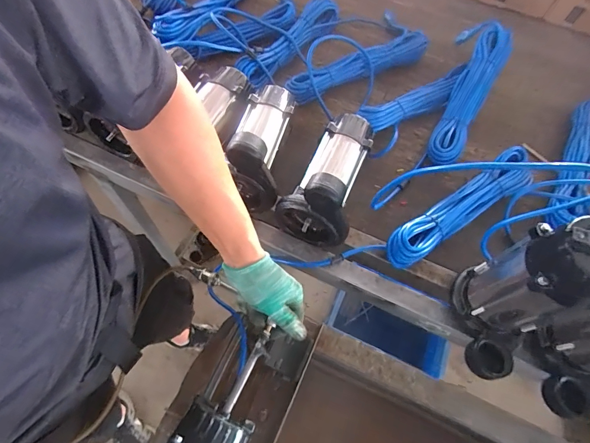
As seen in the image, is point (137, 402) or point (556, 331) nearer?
point (556, 331)

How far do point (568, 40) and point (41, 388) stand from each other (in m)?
1.265

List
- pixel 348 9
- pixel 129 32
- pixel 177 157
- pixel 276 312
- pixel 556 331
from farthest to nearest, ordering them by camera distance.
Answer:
pixel 348 9, pixel 556 331, pixel 276 312, pixel 177 157, pixel 129 32

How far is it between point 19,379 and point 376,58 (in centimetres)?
79.4

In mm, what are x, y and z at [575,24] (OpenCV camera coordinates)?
(709, -499, 913)

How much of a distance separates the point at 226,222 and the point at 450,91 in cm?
58.0

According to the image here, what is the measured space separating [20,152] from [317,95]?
579mm

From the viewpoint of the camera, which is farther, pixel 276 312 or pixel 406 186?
pixel 406 186

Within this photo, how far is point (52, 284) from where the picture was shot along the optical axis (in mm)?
275

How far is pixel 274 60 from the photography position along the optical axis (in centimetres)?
75.7

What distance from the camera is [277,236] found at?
24.04 inches

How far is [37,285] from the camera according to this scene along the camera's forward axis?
0.257 metres

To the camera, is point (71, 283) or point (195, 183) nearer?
point (71, 283)

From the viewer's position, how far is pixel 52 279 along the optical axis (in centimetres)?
27.3

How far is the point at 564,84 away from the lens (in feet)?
2.892

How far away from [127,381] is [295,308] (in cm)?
98.6

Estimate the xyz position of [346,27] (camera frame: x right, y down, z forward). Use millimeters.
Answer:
(128, -496, 885)

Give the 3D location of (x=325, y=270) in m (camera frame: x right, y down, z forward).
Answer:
(0.050, 0.082, 0.585)

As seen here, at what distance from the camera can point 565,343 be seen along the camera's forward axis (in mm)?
502

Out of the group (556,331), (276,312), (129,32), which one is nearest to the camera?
(129,32)

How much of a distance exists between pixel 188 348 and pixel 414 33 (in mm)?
1132

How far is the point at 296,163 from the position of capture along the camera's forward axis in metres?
0.729

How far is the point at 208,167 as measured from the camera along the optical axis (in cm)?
39.1
